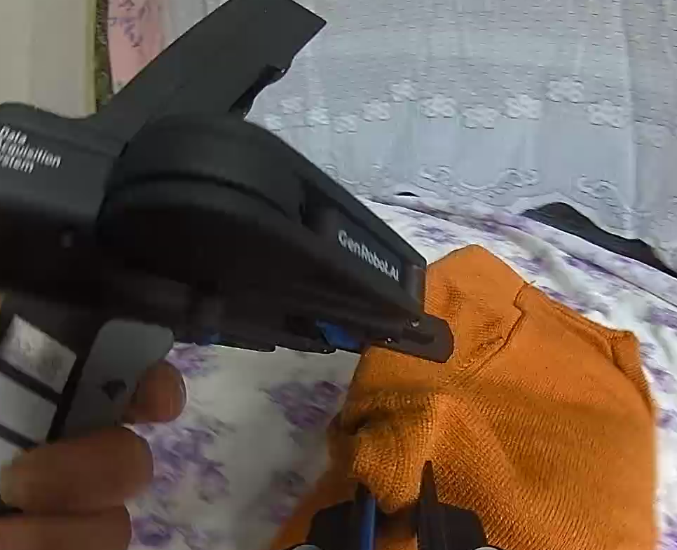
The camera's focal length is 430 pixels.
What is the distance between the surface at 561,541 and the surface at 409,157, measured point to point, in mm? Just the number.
593
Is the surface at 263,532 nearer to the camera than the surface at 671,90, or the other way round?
surface at 263,532
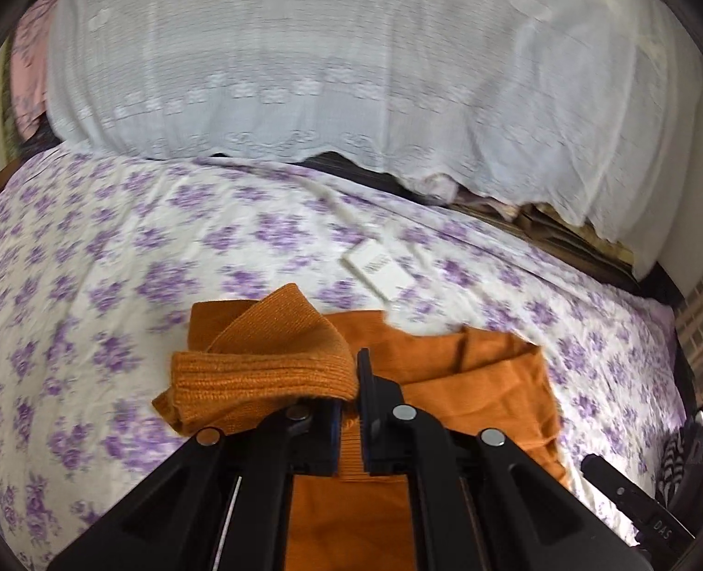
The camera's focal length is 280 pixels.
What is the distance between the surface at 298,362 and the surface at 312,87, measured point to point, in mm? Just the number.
501
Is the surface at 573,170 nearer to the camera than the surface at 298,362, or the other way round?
surface at 298,362
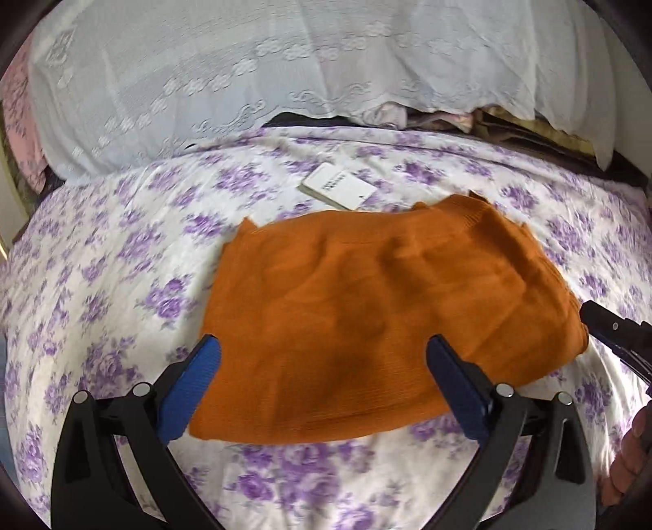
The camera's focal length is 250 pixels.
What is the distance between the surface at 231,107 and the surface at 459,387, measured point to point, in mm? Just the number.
574
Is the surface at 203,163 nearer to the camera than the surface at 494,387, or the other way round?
surface at 494,387
